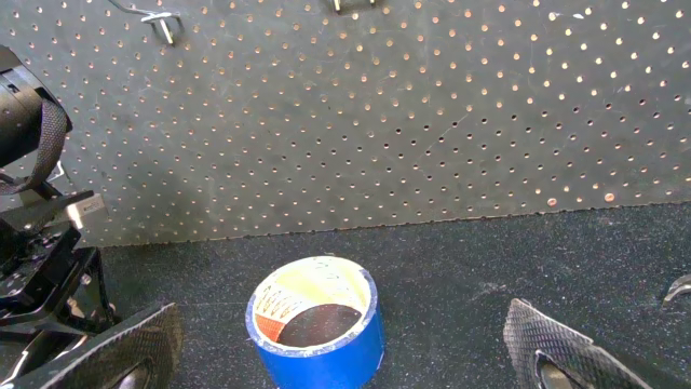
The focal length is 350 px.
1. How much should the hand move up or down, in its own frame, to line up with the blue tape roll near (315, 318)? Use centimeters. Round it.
Move the gripper 15 centimeters down.
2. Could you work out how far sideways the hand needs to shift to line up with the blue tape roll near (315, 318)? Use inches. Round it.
1 inch to the left.
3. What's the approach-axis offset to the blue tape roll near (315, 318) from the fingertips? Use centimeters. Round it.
Roughly 14 centimeters.
